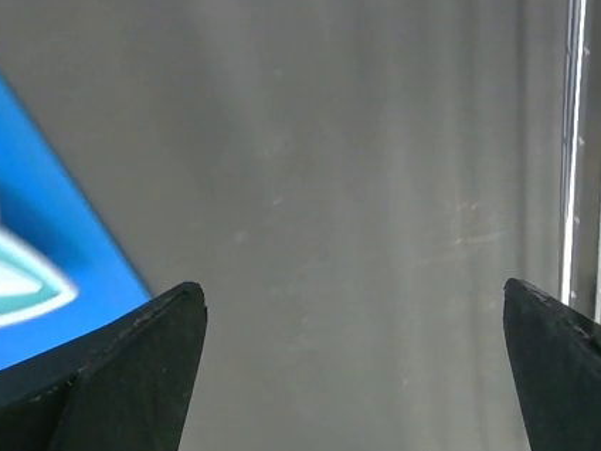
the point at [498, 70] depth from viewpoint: 19.8 cm.
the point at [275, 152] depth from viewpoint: 22.7 cm.
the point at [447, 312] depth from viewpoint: 24.1 cm.
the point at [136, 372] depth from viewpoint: 10.7 cm.
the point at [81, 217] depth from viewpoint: 25.1 cm.
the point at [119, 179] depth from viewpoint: 24.5 cm.
